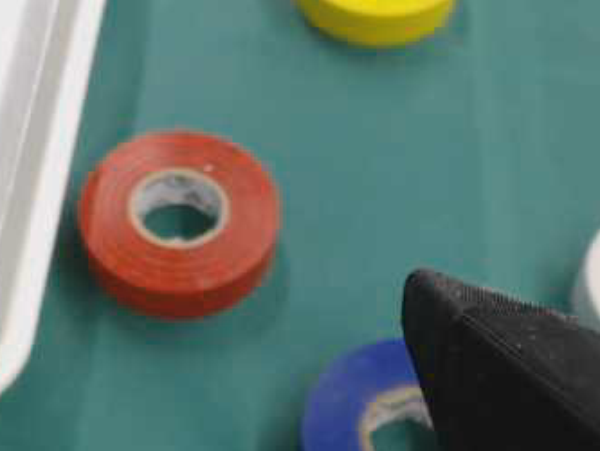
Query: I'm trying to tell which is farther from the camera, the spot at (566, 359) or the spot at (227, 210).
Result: spot at (227, 210)
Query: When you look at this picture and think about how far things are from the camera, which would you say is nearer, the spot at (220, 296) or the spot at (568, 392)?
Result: spot at (568, 392)
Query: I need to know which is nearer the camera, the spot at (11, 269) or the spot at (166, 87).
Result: spot at (11, 269)
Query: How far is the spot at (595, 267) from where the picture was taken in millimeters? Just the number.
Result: 423
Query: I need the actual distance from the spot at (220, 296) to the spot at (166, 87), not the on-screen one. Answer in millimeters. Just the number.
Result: 112
